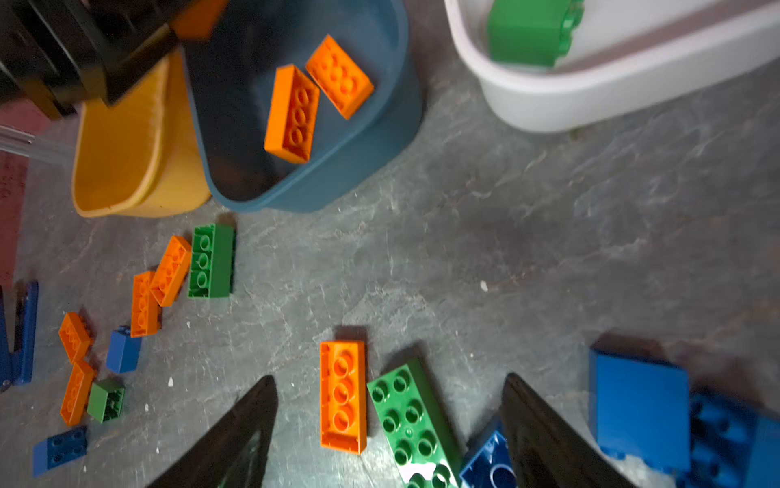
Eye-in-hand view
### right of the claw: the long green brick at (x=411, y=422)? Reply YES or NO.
YES

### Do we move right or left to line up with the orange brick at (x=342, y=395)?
left

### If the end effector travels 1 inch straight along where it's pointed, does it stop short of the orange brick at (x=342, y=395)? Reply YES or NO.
YES

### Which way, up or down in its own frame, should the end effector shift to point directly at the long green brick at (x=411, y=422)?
down

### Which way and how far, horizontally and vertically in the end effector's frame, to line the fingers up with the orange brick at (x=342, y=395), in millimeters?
left 28, then down 93

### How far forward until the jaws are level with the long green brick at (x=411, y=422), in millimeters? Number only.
35

